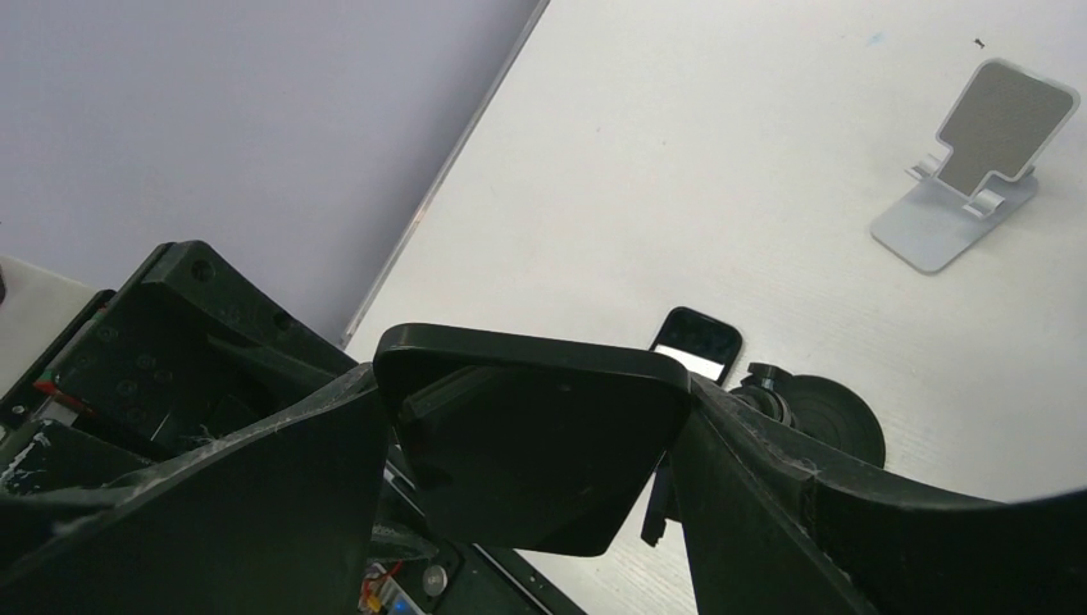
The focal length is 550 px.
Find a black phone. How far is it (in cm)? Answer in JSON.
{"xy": [696, 340], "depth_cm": 52.4}
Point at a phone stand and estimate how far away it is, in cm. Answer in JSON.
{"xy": [1013, 109], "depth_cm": 37.3}
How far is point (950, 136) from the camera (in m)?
0.42
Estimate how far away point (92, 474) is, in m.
0.15
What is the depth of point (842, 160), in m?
0.52
